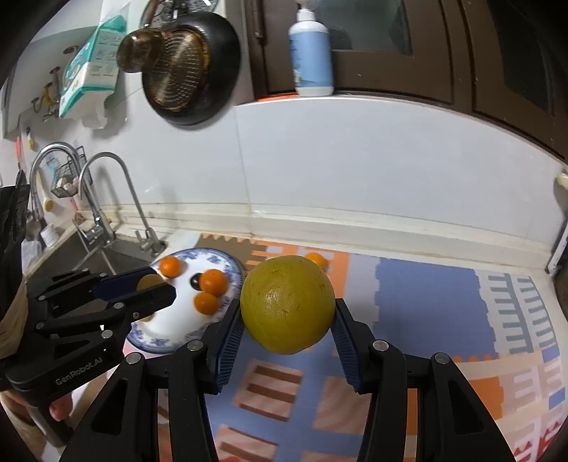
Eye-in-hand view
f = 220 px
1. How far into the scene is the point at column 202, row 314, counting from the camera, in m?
approx. 0.270 m
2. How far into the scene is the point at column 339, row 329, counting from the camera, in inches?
approx. 3.7 in
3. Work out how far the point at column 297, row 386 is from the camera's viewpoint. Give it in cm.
approx. 19.3 cm
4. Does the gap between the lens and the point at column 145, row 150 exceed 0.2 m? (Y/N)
Y
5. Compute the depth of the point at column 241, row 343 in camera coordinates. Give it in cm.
approx. 24.0 cm
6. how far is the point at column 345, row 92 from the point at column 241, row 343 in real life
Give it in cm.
approx. 40.4 cm
